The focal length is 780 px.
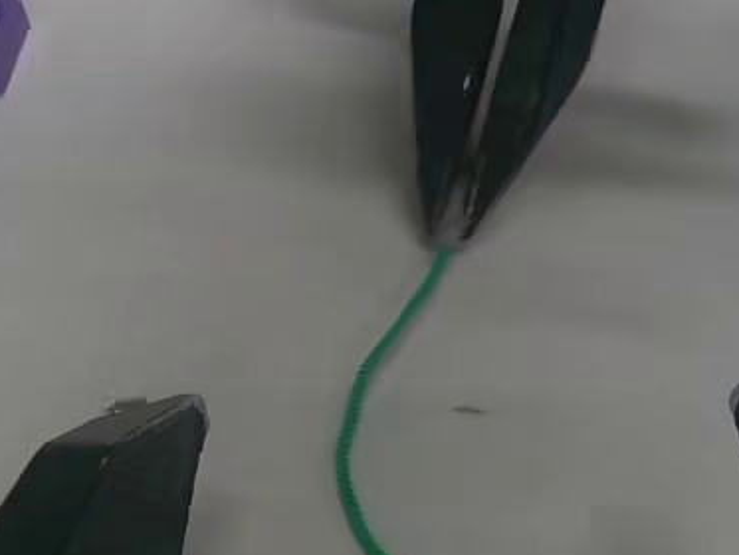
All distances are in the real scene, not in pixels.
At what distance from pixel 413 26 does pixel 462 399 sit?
0.229 feet

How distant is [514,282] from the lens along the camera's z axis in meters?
0.147

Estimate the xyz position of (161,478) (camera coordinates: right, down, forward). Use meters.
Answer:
(-0.022, 0.022, 0.083)

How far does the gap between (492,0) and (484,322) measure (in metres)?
0.060

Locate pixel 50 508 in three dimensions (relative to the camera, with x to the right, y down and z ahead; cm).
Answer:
(-2.7, 2.0, 6.6)

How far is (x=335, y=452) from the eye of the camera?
12.6 centimetres

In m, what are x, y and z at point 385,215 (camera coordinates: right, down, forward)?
(0.003, -0.012, 0.158)

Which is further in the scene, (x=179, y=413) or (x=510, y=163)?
(x=510, y=163)

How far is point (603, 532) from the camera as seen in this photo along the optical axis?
11.4cm

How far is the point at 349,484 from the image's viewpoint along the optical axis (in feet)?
0.400

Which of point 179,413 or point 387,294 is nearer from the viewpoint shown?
point 179,413

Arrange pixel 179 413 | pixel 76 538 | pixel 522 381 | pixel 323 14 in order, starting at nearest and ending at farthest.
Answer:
pixel 76 538
pixel 179 413
pixel 522 381
pixel 323 14

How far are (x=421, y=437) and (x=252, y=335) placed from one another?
0.117ft

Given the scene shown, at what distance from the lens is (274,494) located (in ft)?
0.396

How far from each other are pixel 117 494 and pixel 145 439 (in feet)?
0.036

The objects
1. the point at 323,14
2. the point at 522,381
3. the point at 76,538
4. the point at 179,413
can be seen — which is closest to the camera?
the point at 76,538

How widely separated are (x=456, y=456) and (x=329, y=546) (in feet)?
0.082

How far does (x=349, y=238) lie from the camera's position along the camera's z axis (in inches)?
6.08

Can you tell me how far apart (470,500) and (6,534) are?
2.91 inches

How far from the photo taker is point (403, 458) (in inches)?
4.91

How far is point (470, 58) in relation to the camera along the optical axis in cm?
14.6

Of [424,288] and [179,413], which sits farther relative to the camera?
[424,288]

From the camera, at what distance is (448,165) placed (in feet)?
0.471
